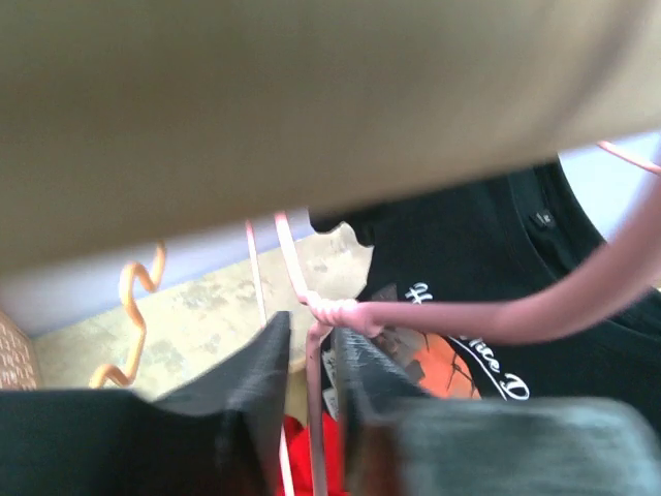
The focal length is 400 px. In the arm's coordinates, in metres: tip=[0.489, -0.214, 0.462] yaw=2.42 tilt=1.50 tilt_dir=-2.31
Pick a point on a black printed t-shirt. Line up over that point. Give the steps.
Black printed t-shirt: at (499, 238)
Going straight down, the gripper lands at: (257, 491)
Offset right in the picture: about 0.157 m
Offset up in the picture: about 0.132 m
Picture right, in the arm's axes = (cos(yaw), sin(yaw)) = (cos(2.42), sin(2.42)) = (-0.751, 0.661)
Picture up, in the arm's axes = (-sin(yaw), cos(yaw)) = (-0.661, -0.751)
Move = offset right * picture right + offset up * picture up = 0.157 * (-0.751, 0.661) + 0.132 * (-0.661, -0.751) = (-0.205, 0.005) m
New position = tip + move = (0.489, -0.214) + (-0.205, 0.005) = (0.284, -0.209) m
Length of the move = sqrt((-0.205)^2 + 0.005^2) = 0.205 m
Lined up to begin with (within 0.02 m)? 0.205 >= 0.02, so no
